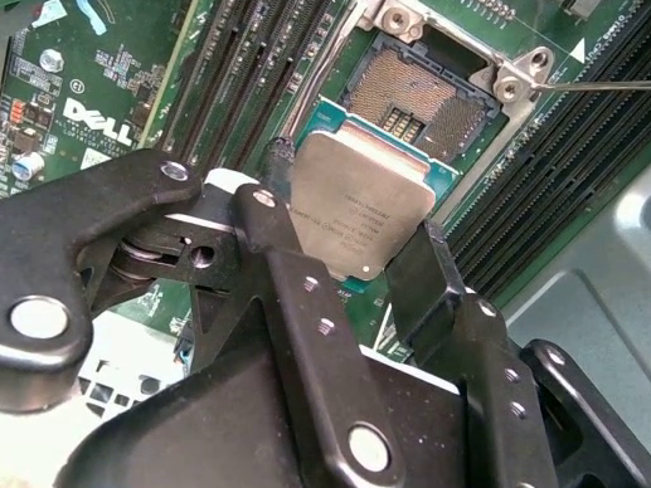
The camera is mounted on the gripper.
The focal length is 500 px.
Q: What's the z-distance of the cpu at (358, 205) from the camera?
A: around 14.4cm
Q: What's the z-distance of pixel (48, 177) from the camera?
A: around 19.9cm
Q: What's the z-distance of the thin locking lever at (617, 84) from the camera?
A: around 14.1cm
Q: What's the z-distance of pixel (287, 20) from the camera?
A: around 16.2cm
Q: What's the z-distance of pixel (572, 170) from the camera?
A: around 19.2cm
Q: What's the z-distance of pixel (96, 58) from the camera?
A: around 17.2cm
